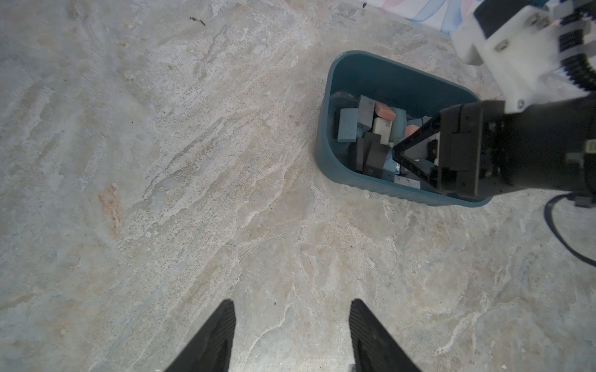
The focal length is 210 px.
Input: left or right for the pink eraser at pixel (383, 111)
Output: right
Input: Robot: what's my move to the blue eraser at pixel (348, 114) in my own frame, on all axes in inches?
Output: right 3.0, up 1.7 and forward 9.4
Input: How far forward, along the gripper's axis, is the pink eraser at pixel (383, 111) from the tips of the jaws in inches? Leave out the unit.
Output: 9.7
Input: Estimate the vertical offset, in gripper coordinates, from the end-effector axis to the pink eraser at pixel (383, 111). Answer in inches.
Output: up 1.8
